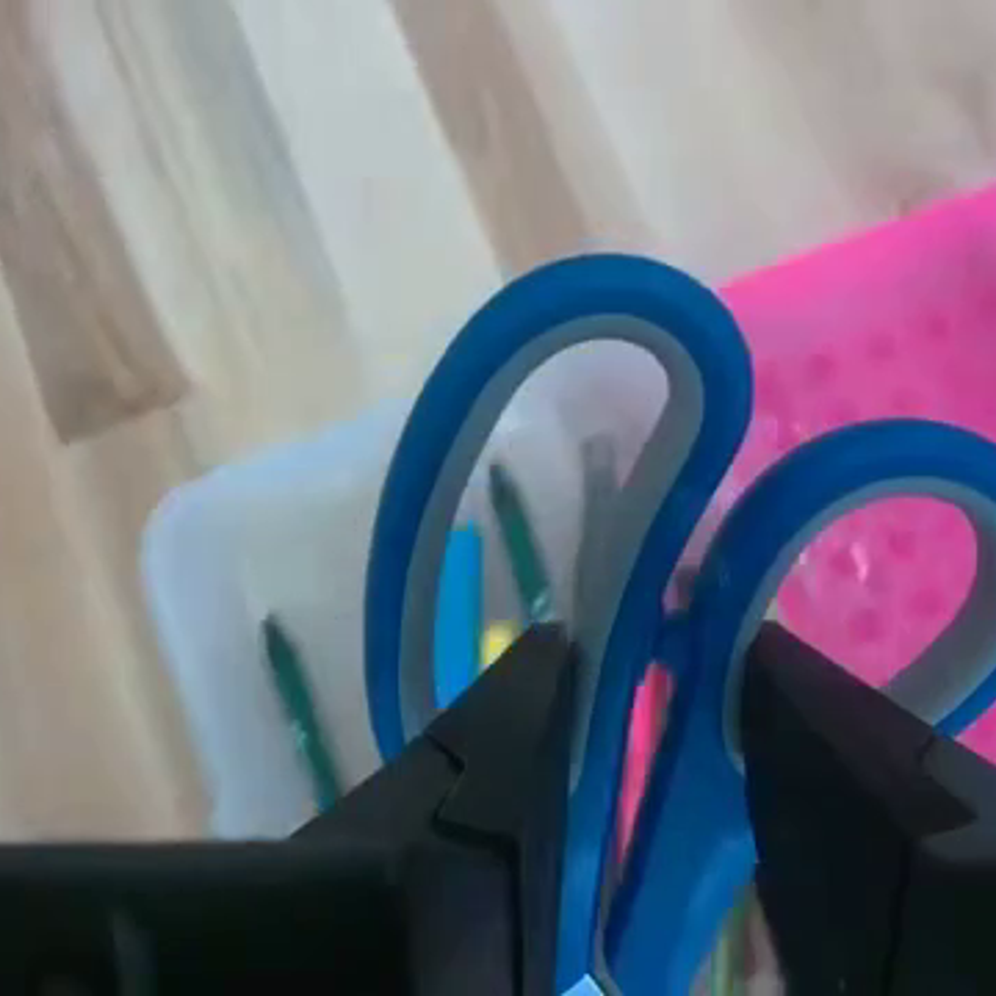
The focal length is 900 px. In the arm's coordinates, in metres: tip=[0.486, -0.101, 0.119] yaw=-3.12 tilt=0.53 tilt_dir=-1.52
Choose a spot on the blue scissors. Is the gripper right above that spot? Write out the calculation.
Blue scissors: pixel (709, 596)
Going straight down, the gripper lands at: (642, 656)
Error right in the picture ≈ 0.006 m
Error up in the picture ≈ 0.007 m
Picture right, in the arm's axes = (cos(yaw), sin(yaw)) = (cos(-3.12), sin(-3.12)) = (-1.000, -0.022)
Picture up, in the arm's axes = (-sin(yaw), cos(yaw)) = (0.022, -1.000)
Move = error right × picture right + error up × picture up = 0.006 × (-1.000, -0.022) + 0.007 × (0.022, -1.000) = (-0.006, -0.007) m
Goal = tip + move = (0.486, -0.101) + (-0.006, -0.007) = (0.480, -0.108) m
Distance to move = √((-0.006)² + (-0.007)²) = 0.009 m
Lined up (within 0.02 m)? 0.009 < 0.02, so yes
